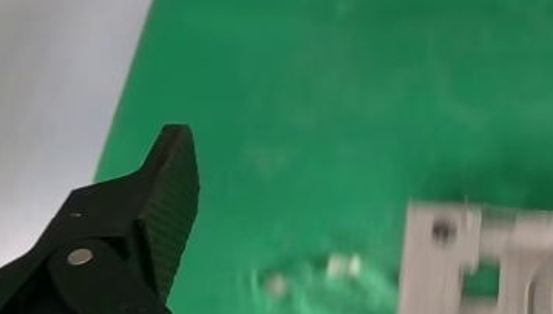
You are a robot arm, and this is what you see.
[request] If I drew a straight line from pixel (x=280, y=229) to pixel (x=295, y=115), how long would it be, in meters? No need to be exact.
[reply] Around 0.05 m, point to point.
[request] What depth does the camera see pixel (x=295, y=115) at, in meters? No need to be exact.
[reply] Its depth is about 0.27 m.
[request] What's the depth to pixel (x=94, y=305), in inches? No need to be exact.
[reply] 4 in, roughly.
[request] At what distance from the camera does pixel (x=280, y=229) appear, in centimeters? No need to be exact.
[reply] Around 25 cm.
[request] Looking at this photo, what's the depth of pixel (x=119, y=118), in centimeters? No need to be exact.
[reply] The depth is 29 cm.
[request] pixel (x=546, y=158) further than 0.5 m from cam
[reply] no
